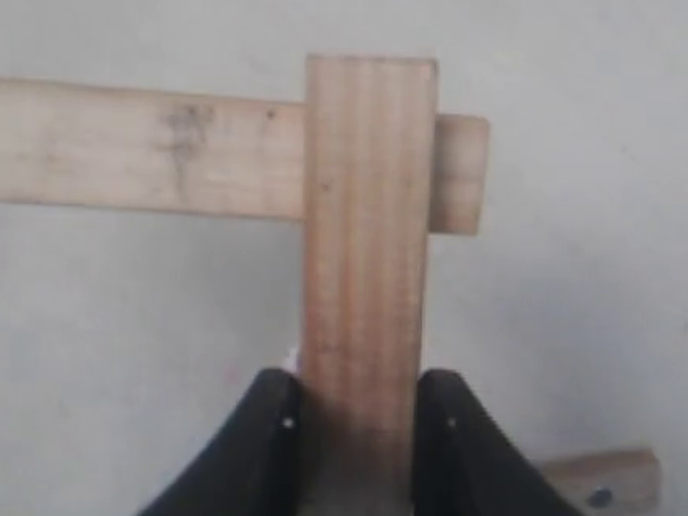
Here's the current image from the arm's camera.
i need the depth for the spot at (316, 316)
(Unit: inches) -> Roughly 4.0 inches.
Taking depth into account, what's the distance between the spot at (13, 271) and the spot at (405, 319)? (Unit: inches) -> Roughly 5.8 inches.
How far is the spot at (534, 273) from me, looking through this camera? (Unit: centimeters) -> Roughly 21.5 centimeters.
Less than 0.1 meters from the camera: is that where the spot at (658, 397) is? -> Nope.
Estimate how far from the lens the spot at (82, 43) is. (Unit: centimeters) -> Roughly 19.3 centimeters.
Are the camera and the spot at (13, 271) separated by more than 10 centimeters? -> Yep.
